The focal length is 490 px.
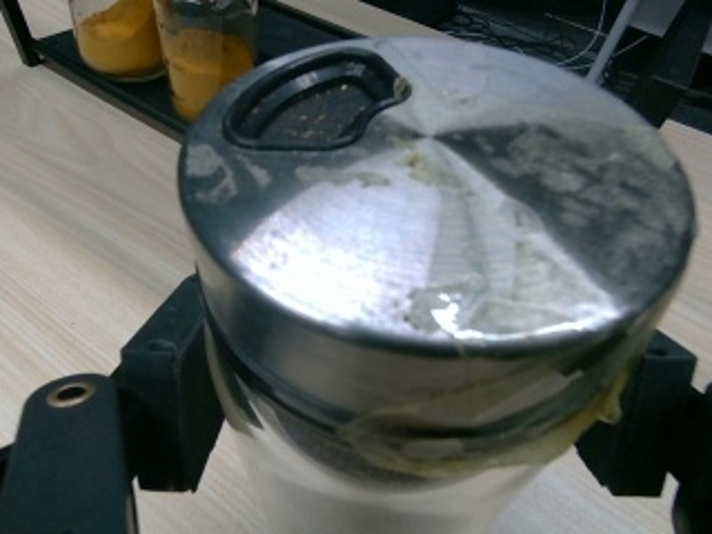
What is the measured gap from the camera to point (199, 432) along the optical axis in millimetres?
76

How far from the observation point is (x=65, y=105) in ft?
1.062

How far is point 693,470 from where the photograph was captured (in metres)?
0.069

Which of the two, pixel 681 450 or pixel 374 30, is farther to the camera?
pixel 374 30

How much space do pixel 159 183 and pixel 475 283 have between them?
274 millimetres

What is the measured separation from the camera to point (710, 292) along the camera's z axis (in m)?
0.292

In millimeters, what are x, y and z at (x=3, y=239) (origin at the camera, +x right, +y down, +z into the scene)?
(-184, -14, 244)

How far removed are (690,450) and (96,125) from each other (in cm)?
35.0

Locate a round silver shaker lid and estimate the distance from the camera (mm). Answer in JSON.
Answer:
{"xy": [437, 190], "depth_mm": 60}

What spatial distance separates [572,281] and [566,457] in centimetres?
18.9

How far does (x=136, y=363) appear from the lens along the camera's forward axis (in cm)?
6.9

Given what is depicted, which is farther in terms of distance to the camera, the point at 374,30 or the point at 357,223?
the point at 374,30

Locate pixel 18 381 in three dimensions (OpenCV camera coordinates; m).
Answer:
(-0.142, 0.048, 0.197)

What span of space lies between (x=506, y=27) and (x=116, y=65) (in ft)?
7.074

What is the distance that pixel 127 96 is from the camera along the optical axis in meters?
0.317

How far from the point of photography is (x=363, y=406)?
0.054 m

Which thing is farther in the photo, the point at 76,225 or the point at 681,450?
the point at 76,225

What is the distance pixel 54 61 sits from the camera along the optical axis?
1.104 feet
